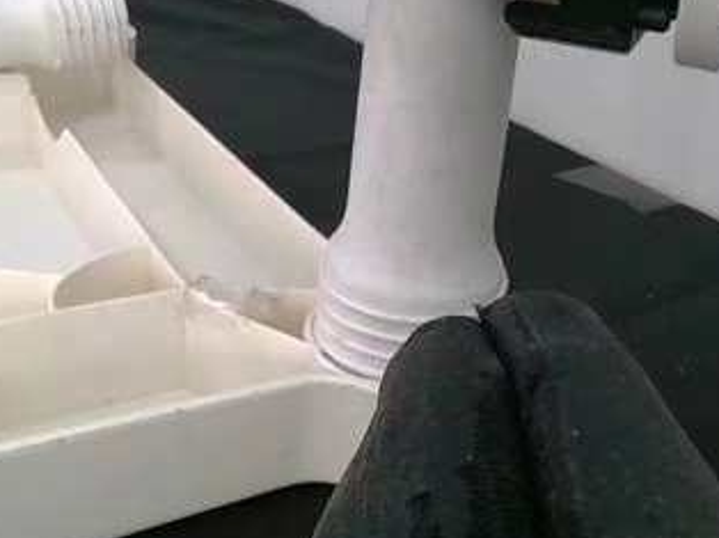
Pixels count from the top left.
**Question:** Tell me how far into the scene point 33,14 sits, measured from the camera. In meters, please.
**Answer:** 0.465 m

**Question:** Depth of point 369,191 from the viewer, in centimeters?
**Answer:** 24.8 cm

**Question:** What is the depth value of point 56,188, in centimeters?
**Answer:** 42.5 cm

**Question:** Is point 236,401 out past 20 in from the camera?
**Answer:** no

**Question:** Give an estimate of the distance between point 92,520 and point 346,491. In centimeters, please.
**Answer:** 20.6 cm

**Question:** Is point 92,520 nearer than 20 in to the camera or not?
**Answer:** yes

